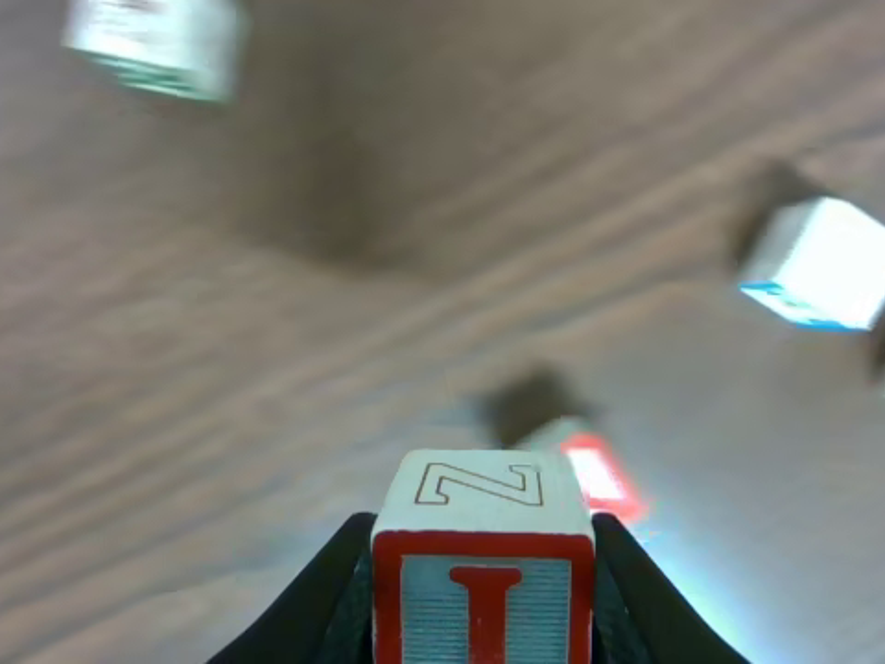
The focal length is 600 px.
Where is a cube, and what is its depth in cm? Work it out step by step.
Position in the image: (830, 259)
Edges: (793, 321), (860, 208)
Size in the image = sqrt((860 - 793)^2 + (321 - 208)^2) = 131 px
Actual size ≈ 4.0 cm
Distance = focal length * actual size / size in the image = 600 * 4.0 / 131 = 18.3 cm
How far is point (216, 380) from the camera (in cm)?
20.0
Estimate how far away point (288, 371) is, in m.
0.201
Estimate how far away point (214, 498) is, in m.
0.201
